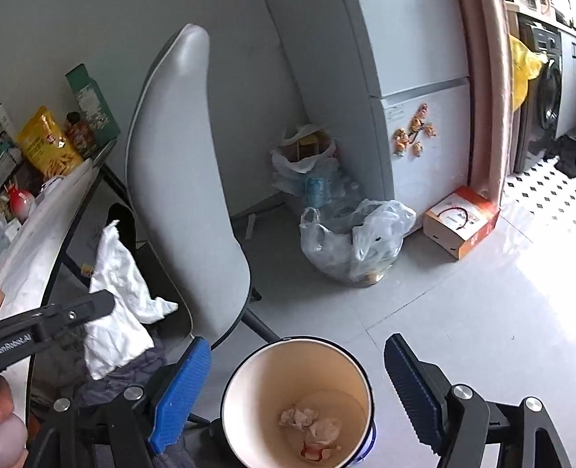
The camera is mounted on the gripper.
### Tell me the distance from the viewpoint to the small bin at <297, 409>. Answer in millimetres.
506 millimetres

### Using depth, how far is the small bin at <297, 409> from the spot at pixel <337, 426>? Answer in millimetres.
98 millimetres

### Does the spot at pixel <126, 94> or the spot at pixel <159, 313> sit farther from the camera?
the spot at pixel <126, 94>

### what depth is the spot at pixel <337, 426> at
Answer in millimetres.
455 millimetres

